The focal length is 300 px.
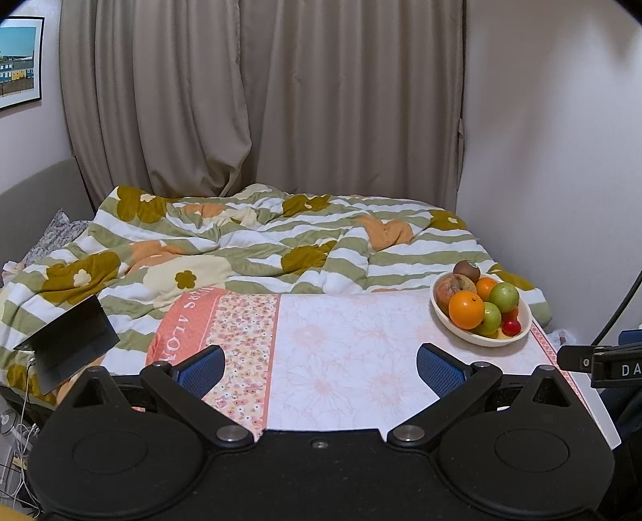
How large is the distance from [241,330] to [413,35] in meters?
1.542

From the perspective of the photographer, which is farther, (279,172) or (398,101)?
(279,172)

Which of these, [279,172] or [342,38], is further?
[279,172]

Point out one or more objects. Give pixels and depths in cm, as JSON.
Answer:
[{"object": "dark tablet", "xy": [68, 344], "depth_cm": 60.5}, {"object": "pink floral cloth", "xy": [240, 336], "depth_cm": 44.3}, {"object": "striped flowered duvet", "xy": [240, 240], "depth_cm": 102.9}]

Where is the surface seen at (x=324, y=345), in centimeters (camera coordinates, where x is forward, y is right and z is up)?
(43.4, 0.6, -9.7)

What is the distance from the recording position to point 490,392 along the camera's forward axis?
8.1 cm

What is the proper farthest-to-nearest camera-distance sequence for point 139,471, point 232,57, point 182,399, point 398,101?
point 398,101 → point 232,57 → point 182,399 → point 139,471

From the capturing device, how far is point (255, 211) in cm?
122.3

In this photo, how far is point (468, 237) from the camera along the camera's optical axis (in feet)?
3.550

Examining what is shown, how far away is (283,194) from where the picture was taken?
1.397m

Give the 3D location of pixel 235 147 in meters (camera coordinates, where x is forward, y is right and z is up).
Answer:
(1.264, -0.397, 0.616)

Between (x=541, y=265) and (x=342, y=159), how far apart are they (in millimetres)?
1081

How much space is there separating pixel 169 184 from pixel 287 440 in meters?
1.575

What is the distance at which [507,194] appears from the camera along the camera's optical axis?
103.9cm

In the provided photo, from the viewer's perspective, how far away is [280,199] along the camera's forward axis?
1326 millimetres

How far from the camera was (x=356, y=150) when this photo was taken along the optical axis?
142.2 centimetres

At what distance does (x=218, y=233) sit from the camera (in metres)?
1.056

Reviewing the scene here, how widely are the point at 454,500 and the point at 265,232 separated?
1122 mm
